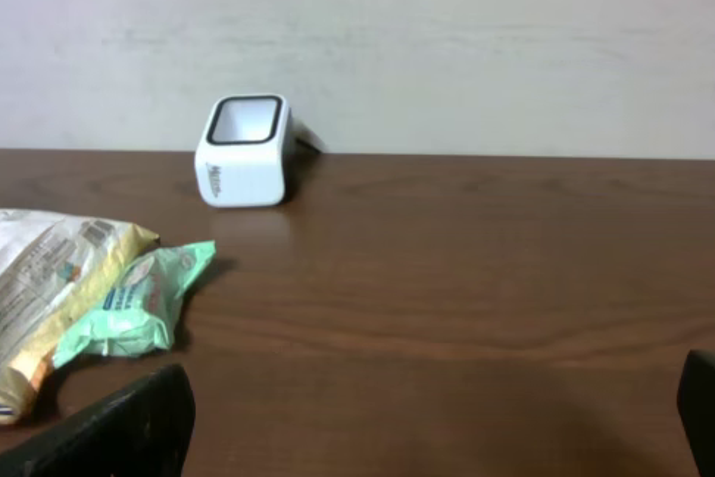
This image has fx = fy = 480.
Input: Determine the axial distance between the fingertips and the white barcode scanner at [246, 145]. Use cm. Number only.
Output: 39.5
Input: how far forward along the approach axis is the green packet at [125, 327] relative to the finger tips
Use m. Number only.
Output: 0.177
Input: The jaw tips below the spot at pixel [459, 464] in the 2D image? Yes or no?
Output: no
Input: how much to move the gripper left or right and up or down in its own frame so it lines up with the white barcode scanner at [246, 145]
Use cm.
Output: 18.3 left, then 5.0 down
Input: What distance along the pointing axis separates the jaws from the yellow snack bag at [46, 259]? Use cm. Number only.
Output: 22.0
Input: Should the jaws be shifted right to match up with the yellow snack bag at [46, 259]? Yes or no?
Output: no
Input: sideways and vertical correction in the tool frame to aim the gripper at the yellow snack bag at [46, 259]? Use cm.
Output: 26.9 left, then 8.6 down
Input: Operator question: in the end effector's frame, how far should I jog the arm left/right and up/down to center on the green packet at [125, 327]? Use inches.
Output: 7.7 left, then 4.4 down
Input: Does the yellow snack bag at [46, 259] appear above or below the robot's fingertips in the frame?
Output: above
